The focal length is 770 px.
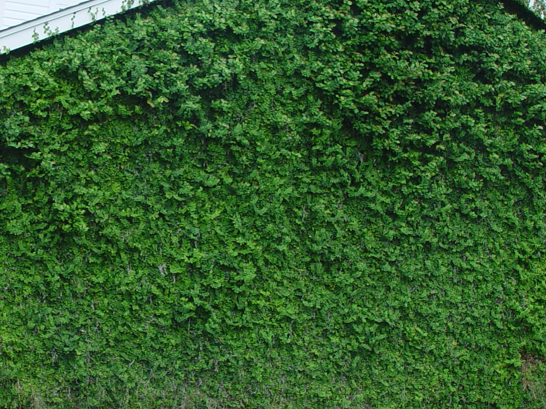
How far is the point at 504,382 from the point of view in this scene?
901 centimetres

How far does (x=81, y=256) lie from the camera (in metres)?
7.38

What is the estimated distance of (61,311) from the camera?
7.35 meters

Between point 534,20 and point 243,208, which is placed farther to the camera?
point 534,20

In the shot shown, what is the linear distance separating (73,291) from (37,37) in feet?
8.14

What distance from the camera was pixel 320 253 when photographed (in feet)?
26.9

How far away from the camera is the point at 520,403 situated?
356 inches

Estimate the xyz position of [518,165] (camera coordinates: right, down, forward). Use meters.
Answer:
(2.75, -0.45, 9.04)

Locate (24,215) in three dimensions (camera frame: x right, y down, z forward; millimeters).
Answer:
(-2346, 112, 7155)

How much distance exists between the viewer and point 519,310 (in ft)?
29.5

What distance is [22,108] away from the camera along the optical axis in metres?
7.12

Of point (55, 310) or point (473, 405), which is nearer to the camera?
point (55, 310)

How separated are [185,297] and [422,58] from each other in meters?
3.63

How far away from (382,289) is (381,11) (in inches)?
117

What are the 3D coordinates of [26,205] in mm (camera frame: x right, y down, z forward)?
(-2347, 16, 7223)

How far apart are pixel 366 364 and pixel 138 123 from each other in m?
3.50

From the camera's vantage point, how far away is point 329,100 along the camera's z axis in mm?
8234

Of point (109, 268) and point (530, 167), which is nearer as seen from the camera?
point (109, 268)

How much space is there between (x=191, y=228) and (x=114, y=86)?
1.60 meters

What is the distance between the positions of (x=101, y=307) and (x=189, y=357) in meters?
1.02

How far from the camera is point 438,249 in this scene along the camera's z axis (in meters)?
8.72
